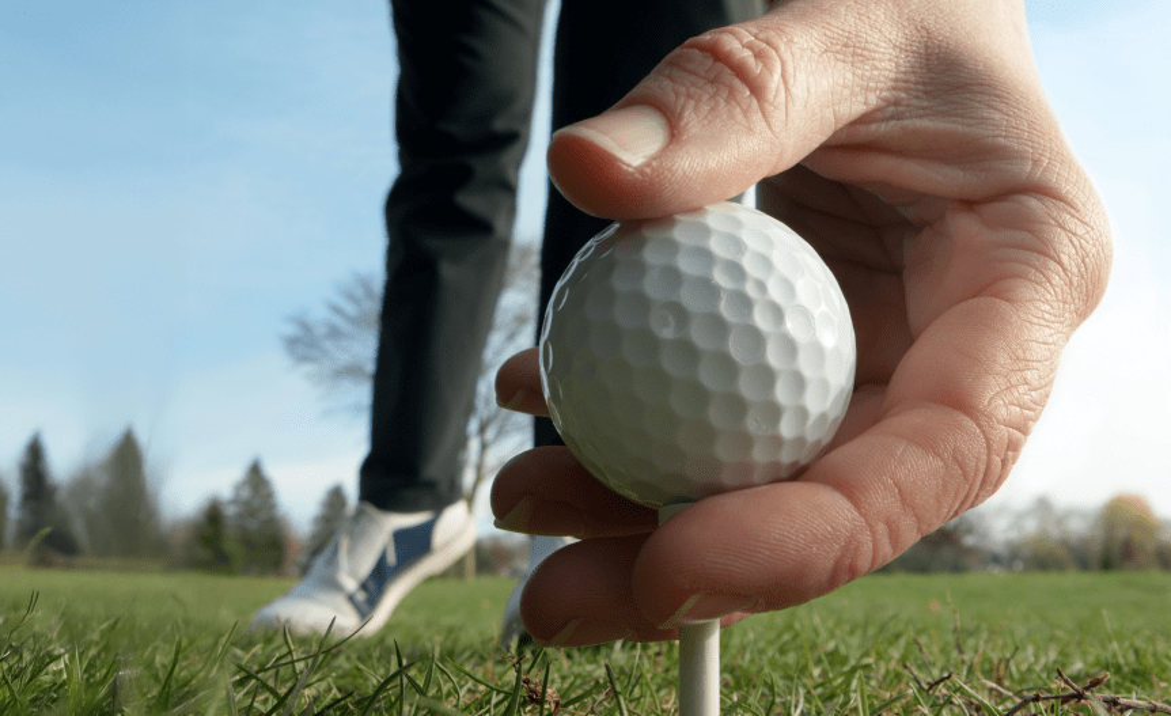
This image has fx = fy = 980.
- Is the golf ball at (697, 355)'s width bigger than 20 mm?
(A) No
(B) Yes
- B
